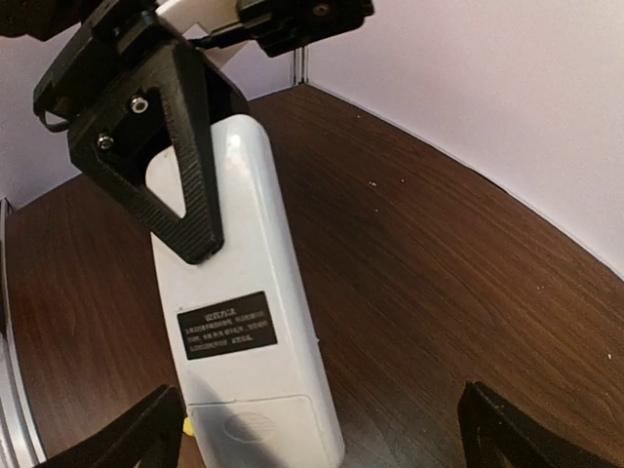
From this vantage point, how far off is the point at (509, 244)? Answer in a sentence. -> I'd say 407 mm.
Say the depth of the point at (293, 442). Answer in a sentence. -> It's 90 mm away.
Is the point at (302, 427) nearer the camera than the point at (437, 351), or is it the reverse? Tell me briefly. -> Going with the point at (302, 427).
